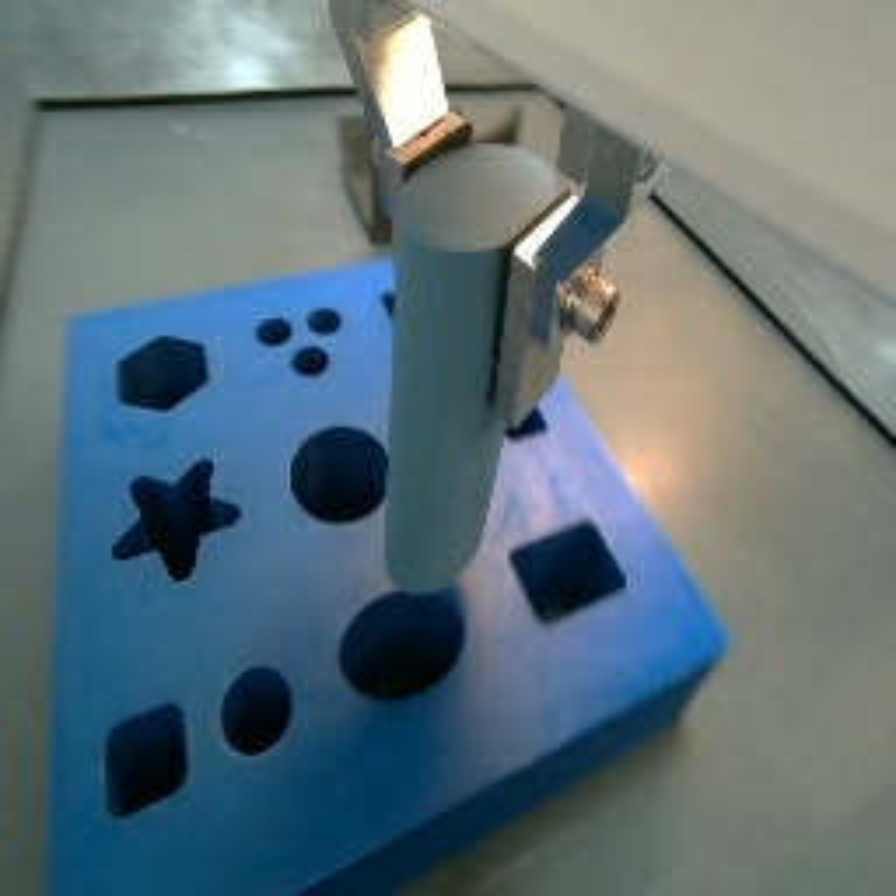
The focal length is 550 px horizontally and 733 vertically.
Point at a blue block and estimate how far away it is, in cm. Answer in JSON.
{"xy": [246, 701], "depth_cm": 18.9}
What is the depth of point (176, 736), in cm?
18.3
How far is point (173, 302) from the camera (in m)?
0.286
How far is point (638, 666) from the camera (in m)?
0.201
